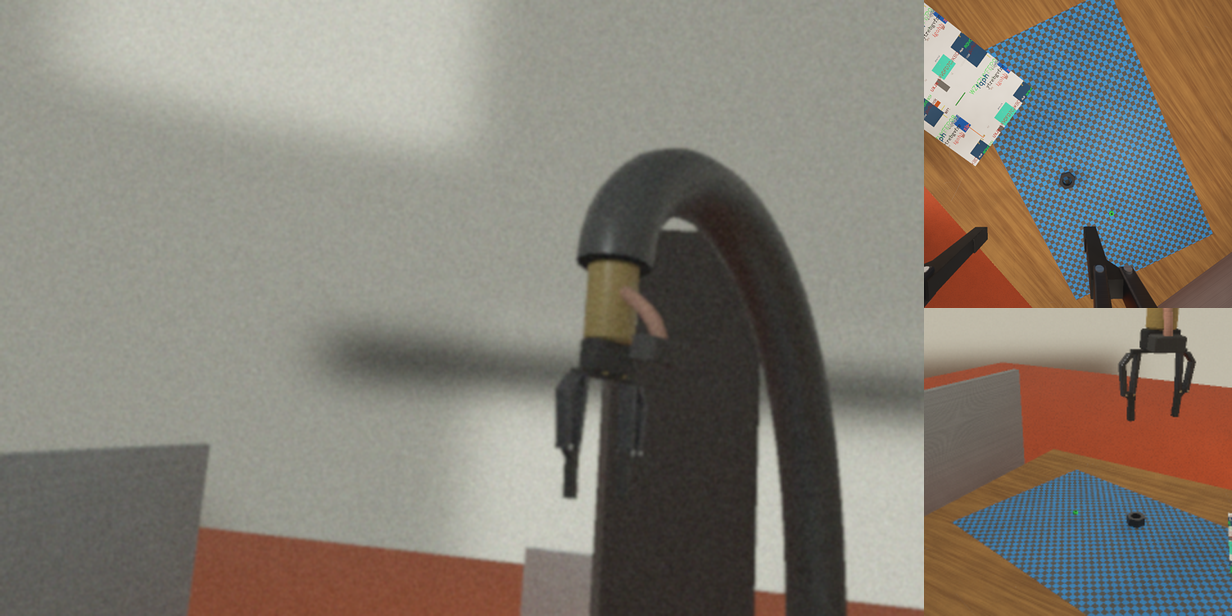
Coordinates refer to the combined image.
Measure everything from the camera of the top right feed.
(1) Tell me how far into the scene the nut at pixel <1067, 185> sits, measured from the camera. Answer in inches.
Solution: 13.4
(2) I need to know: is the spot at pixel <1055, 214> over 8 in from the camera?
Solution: yes
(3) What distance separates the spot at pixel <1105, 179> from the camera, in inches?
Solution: 13.9
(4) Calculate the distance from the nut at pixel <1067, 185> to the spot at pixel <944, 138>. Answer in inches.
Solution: 11.0
